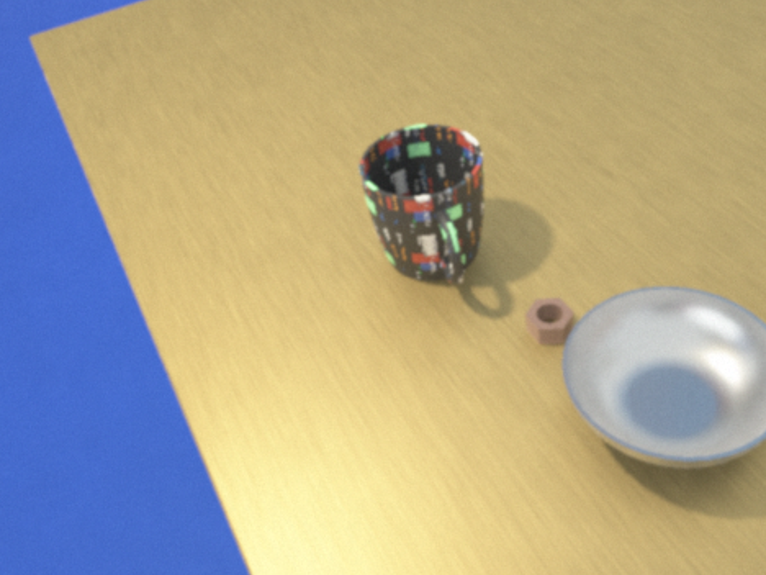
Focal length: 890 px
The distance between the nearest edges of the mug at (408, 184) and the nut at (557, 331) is 6 centimetres.
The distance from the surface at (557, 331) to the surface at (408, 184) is 20 centimetres.
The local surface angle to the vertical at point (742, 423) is 55°.
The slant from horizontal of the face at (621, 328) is 51°.
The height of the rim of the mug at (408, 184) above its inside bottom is 9 centimetres.
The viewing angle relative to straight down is 46°.
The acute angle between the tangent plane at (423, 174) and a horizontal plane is 85°.
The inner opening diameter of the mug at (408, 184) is 9 centimetres.
